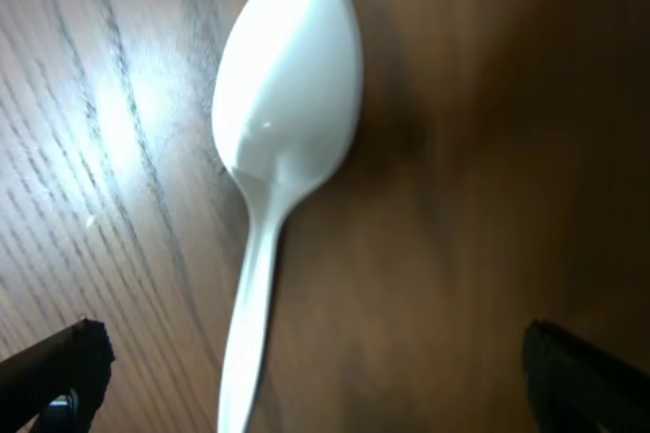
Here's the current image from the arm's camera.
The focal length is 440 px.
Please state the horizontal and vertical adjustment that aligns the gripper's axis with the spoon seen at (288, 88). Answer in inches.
left by 0.2 in, up by 1.8 in
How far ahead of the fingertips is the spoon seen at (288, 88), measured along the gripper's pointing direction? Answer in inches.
1.8 in
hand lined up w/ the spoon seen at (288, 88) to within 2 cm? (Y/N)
N
